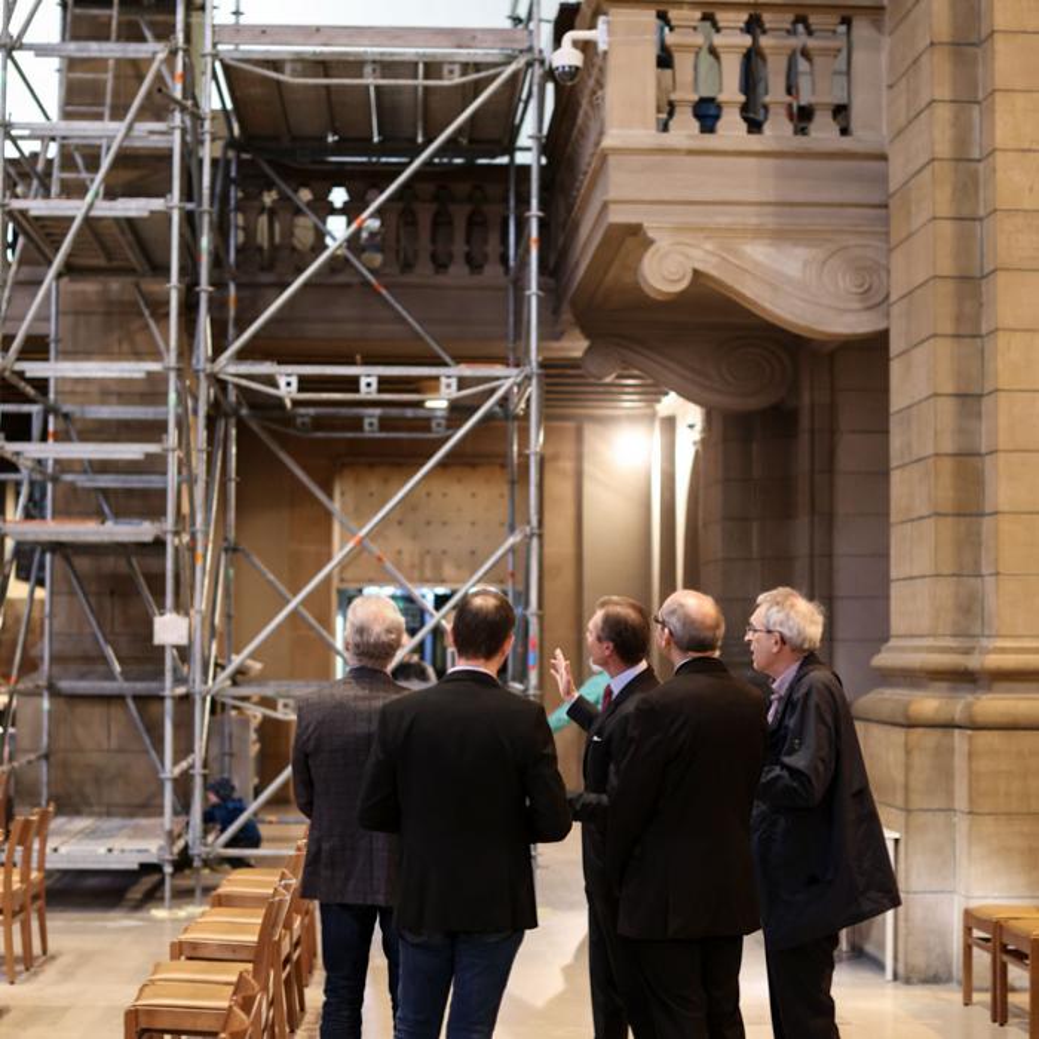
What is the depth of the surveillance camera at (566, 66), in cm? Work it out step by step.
Edges: (568, 42), (568, 85)
Actual size ≈ 23.6 cm
Apparent size = 85 − 42 = 43 px
Focal length ≈ 1650 px
Distance = focal length × actual size / apparent size = 1650 × 23.6 / 43 = 905.6 cm
